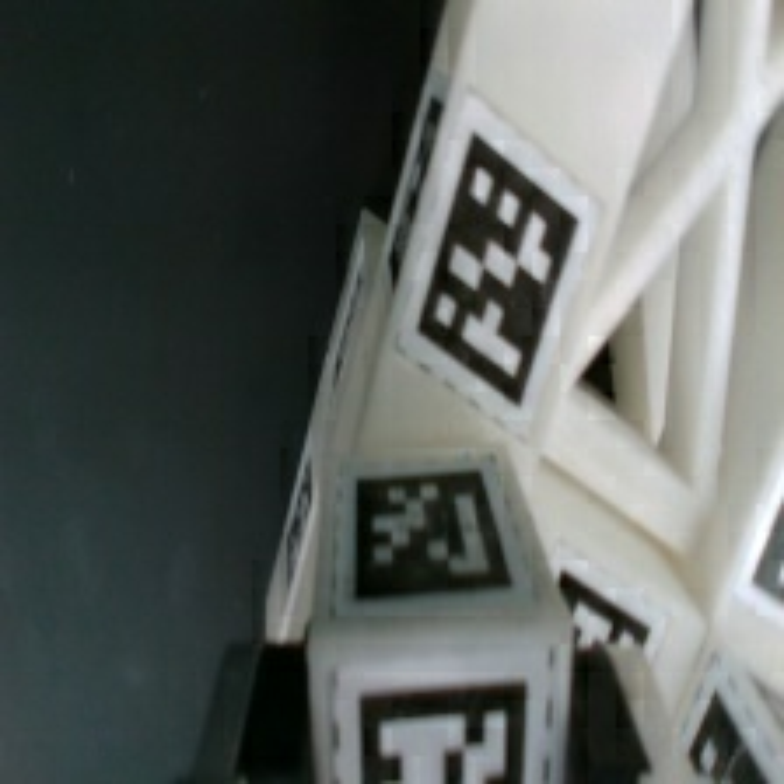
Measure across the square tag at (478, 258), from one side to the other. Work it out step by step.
Real size ≈ 2.8 cm
Edges: (414, 237), (571, 288)
Size in the image = √((571 − 414)² + (288 − 237)²) = 165 px
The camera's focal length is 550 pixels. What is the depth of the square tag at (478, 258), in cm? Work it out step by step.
Depth = focal length × real size / size in the image = 550 × 2.8 / 165 = 9.3 cm
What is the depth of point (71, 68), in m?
0.171
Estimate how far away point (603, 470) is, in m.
0.115
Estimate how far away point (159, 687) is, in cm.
21.5
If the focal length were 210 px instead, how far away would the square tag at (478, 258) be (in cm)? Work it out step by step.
Depth = focal length × real size / size in the image = 210 × 2.8 / 165 = 3.6 cm
